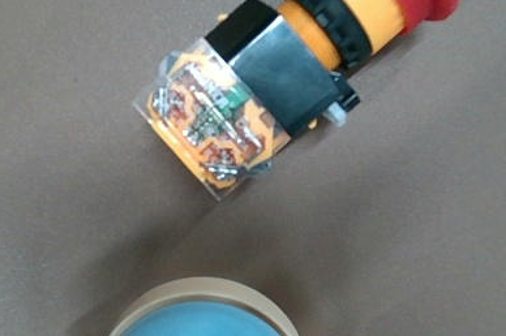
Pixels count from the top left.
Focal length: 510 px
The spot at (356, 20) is 0.03 m above the table.
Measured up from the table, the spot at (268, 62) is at 0.03 m.
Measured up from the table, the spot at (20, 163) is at 0.00 m.
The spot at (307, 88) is 0.03 m above the table.
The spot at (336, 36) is 0.03 m above the table.
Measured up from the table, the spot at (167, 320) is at 0.02 m.
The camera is 0.15 m above the table.
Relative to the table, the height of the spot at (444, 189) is 0.00 m.
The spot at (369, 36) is 0.03 m above the table.
